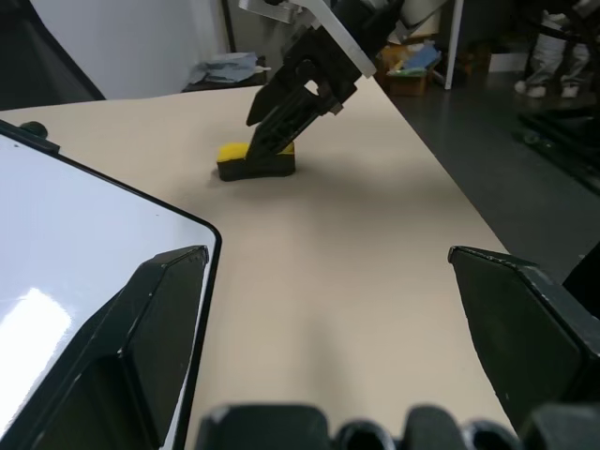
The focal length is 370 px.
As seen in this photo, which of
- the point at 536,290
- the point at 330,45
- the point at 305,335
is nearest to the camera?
the point at 536,290

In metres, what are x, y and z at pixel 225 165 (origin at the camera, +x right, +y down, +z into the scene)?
(-0.066, -0.056, 0.333)

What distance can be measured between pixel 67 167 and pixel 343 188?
7.86 inches

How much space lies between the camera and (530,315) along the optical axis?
0.228 ft

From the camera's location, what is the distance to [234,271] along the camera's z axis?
241mm

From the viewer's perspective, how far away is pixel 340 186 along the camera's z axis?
1.035 ft

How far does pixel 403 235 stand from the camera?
26.0 centimetres

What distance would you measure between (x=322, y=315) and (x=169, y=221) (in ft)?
0.382

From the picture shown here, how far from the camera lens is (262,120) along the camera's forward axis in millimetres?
298

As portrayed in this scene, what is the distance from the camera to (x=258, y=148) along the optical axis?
31.2cm

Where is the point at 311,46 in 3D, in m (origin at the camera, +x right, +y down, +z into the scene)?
(0.009, -0.132, 0.267)

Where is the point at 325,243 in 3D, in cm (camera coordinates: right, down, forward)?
(1.8, 1.1, 25.9)

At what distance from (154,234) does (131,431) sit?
17.5 centimetres

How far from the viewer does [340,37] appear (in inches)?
9.66

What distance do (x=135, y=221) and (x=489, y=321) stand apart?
202 mm

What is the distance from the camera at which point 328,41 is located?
0.263 meters

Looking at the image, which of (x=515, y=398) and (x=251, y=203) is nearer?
(x=515, y=398)

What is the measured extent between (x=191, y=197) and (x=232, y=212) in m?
0.047

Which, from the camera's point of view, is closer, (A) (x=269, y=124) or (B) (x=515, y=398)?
(B) (x=515, y=398)

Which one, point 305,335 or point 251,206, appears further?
point 251,206

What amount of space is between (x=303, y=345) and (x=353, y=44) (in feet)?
0.644

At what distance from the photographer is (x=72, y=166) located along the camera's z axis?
0.741 feet

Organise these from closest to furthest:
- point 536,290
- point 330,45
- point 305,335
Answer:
point 536,290 → point 305,335 → point 330,45
